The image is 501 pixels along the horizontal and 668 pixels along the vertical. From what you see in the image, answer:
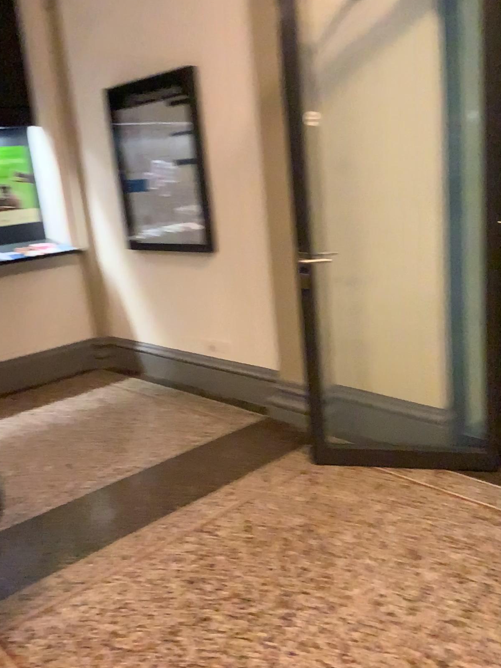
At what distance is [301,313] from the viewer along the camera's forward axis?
312 centimetres

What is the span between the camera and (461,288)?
3.07 m

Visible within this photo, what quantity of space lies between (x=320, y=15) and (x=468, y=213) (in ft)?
4.08

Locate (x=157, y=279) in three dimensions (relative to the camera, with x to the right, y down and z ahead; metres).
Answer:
(-0.66, -0.39, 4.79)

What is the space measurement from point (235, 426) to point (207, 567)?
1.42m

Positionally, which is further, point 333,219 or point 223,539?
point 333,219

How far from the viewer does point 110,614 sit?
233 centimetres

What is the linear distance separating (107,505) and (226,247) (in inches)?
69.6

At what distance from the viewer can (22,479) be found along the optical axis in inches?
136

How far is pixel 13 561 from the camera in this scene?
8.97 ft

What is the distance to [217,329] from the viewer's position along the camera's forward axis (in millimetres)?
4411

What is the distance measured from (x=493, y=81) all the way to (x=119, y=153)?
2.79m

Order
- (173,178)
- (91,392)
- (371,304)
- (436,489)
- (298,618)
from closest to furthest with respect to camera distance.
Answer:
(298,618)
(436,489)
(371,304)
(173,178)
(91,392)

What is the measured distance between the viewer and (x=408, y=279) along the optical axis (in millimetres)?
3261

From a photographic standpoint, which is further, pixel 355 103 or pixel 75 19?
pixel 75 19

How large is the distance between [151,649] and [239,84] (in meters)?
2.92

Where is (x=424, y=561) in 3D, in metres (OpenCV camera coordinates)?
(0.64, 0.84, 2.44)

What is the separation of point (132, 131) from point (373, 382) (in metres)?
2.42

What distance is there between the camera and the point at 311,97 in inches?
135

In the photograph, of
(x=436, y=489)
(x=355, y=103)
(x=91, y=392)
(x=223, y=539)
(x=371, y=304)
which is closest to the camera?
(x=223, y=539)

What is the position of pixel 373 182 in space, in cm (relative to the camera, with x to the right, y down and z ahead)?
(61, -75, 326)

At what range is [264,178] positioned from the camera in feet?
11.9
